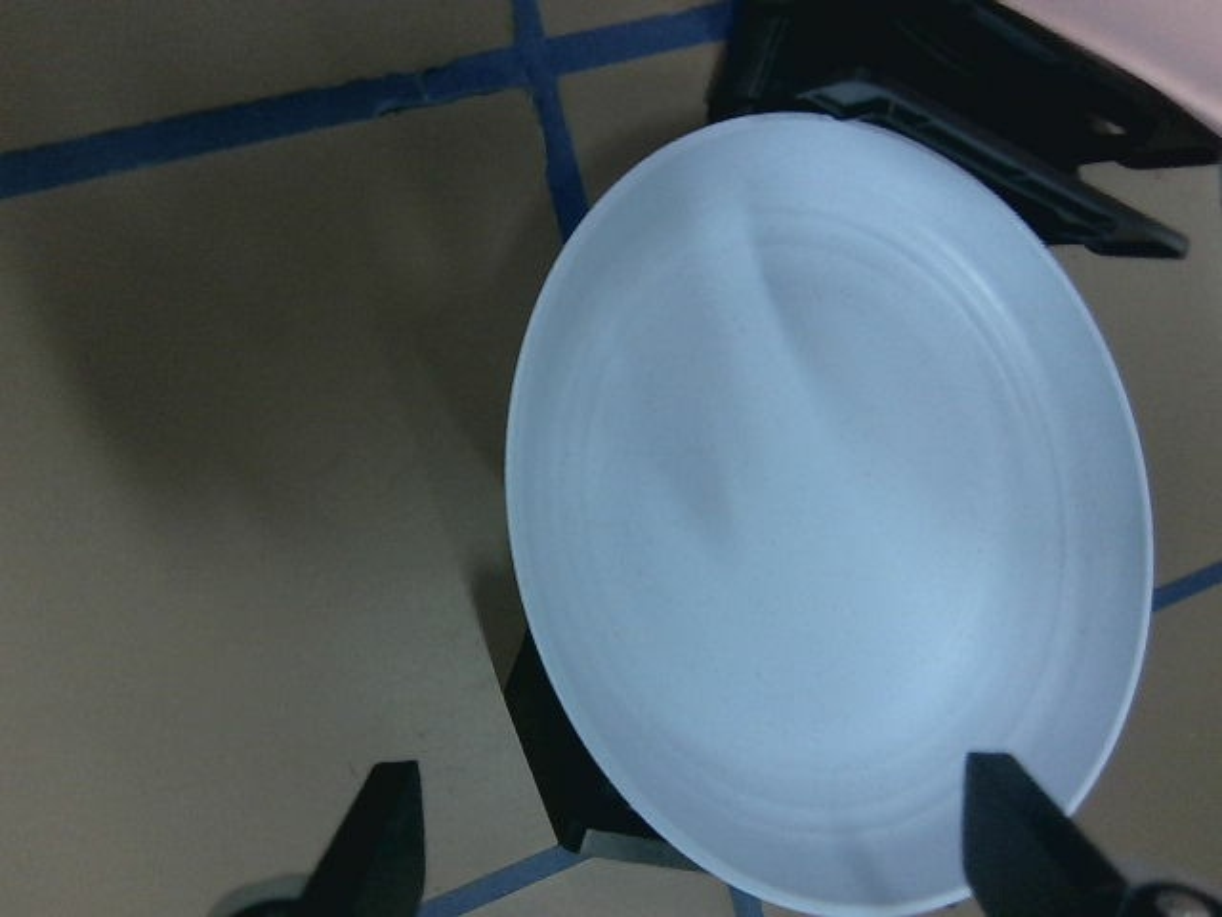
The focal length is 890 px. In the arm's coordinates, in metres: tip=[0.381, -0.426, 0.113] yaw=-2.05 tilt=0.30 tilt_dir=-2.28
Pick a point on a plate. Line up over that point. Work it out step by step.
Plate: pixel (825, 472)
Spot straight below the gripper: (597, 656)
Offset right in the picture ≈ 0.078 m
Offset up in the picture ≈ 0.035 m
Picture right, in the arm's axes = (cos(yaw), sin(yaw)) = (cos(-2.05), sin(-2.05)) = (-0.461, -0.887)
Picture up, in the arm's axes = (-sin(yaw), cos(yaw)) = (0.887, -0.461)
Move = offset right × picture right + offset up × picture up = 0.078 × (-0.461, -0.887) + 0.035 × (0.887, -0.461) = (-0.005, -0.085) m
Target = tip + move = (0.381, -0.426) + (-0.005, -0.085) = (0.376, -0.511) m
Distance to move = √((-0.005)² + (-0.085)²) = 0.085 m
Lined up before moving (within 0.02 m)? 0.085 ≥ 0.02, so no
